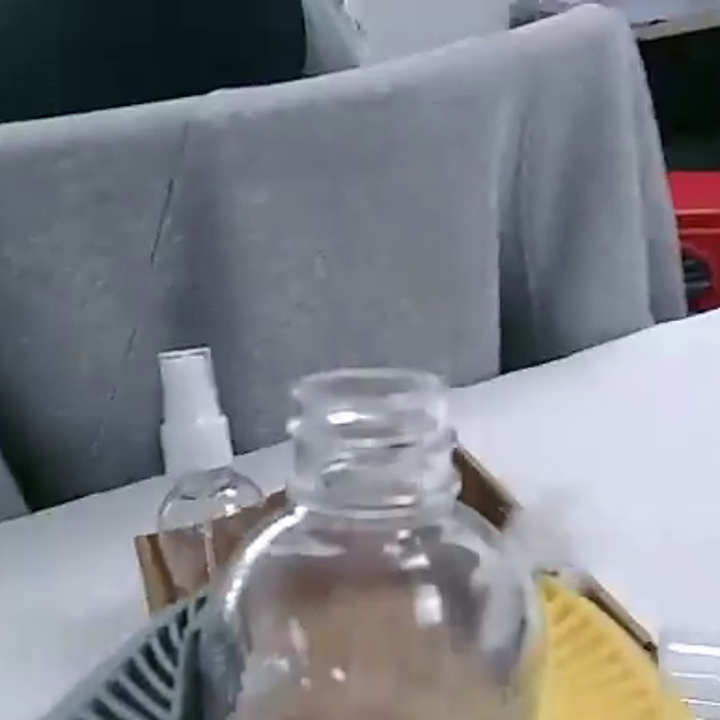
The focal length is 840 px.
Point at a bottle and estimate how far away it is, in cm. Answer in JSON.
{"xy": [373, 629], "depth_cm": 9.5}
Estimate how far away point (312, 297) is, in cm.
47.0
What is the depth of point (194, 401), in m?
0.292
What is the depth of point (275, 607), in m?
0.100
